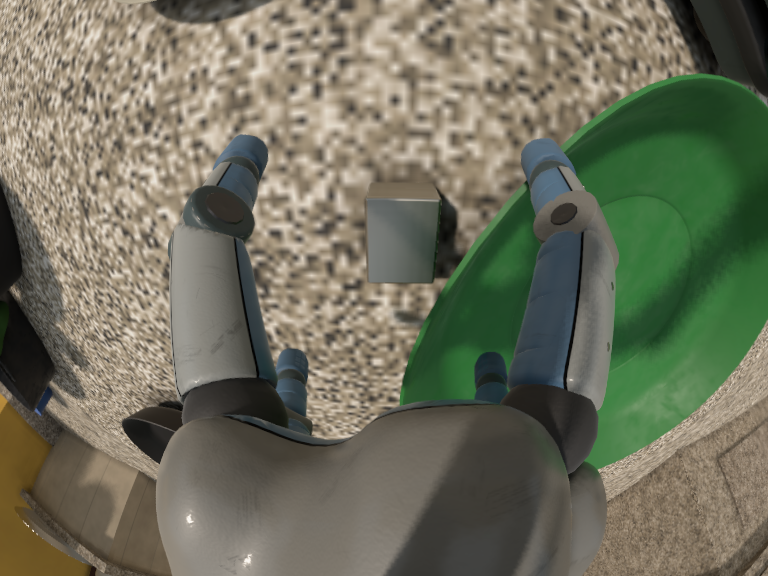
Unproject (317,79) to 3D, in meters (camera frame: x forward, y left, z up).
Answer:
(0.211, 0.057, 0.178)

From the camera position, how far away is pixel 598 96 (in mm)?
197

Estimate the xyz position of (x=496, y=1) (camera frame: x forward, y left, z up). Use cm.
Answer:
(16.1, -9.6, 24.3)

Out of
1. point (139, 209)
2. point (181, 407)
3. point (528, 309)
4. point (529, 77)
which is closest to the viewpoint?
point (528, 309)

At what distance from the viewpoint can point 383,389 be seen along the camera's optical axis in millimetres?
435

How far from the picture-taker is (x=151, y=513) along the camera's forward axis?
105.2cm

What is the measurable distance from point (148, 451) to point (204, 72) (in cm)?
88.4

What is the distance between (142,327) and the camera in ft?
1.279

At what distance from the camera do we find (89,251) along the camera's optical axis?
307 mm

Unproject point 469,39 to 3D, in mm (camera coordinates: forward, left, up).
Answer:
(186, -72, 208)

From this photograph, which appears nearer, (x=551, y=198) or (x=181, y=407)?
(x=551, y=198)

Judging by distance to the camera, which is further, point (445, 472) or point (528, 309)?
point (528, 309)

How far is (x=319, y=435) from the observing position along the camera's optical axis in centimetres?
53.3

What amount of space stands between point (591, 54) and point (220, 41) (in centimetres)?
34.4

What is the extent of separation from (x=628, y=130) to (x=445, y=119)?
6.55 inches

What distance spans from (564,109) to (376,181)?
7.68 inches

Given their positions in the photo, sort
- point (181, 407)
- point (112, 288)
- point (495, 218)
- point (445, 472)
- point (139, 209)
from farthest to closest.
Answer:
point (181, 407)
point (112, 288)
point (139, 209)
point (495, 218)
point (445, 472)

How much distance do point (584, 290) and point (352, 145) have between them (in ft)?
0.788

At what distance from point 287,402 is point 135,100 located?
34.5 centimetres

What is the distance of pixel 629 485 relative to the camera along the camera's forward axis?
1.079 metres

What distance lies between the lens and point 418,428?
0.032 m

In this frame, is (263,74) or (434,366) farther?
(434,366)

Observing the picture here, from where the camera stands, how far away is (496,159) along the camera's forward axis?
24.7 centimetres
